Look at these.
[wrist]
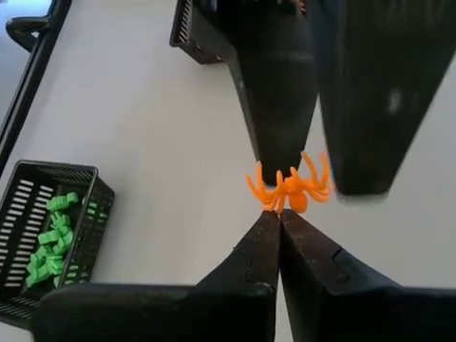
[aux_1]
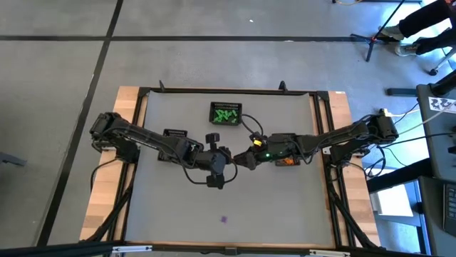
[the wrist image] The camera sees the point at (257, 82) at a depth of 106 mm.
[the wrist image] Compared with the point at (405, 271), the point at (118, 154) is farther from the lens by 129 mm.
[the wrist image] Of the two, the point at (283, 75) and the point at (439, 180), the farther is the point at (439, 180).
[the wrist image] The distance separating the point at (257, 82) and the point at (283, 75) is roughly 10 mm.
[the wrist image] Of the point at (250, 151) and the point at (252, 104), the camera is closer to the point at (252, 104).
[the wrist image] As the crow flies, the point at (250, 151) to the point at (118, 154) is 160 mm.
